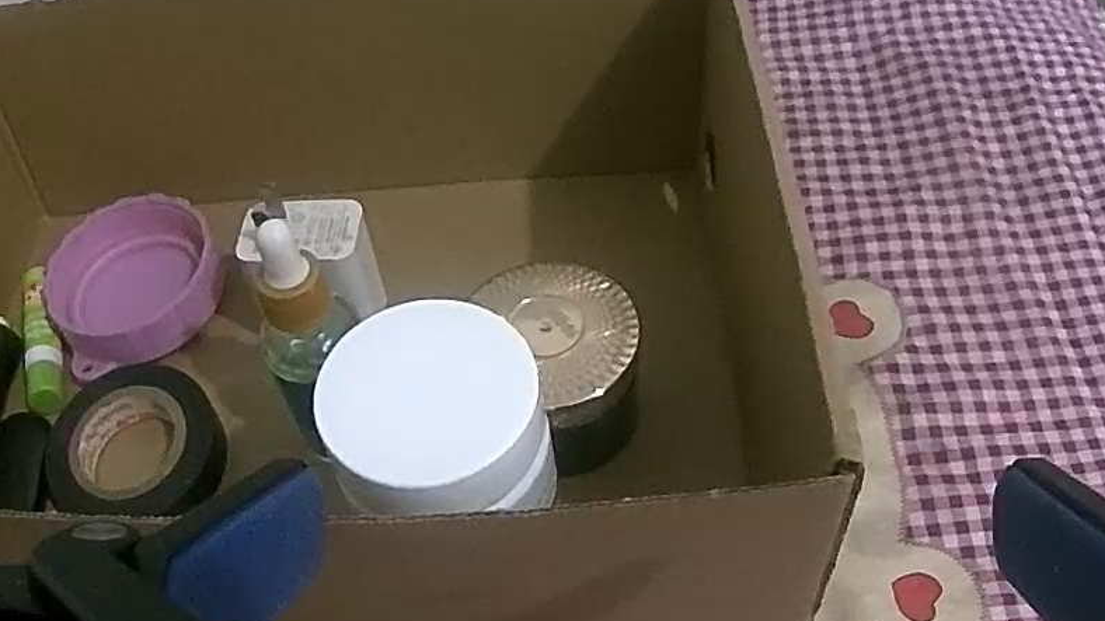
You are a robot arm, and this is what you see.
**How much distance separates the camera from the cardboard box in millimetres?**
Approximately 378 mm.

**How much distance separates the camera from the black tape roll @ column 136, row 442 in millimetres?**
Approximately 308 mm.

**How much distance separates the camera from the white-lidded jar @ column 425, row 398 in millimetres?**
Approximately 219 mm.

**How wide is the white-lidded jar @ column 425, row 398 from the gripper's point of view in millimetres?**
Approximately 50 mm.

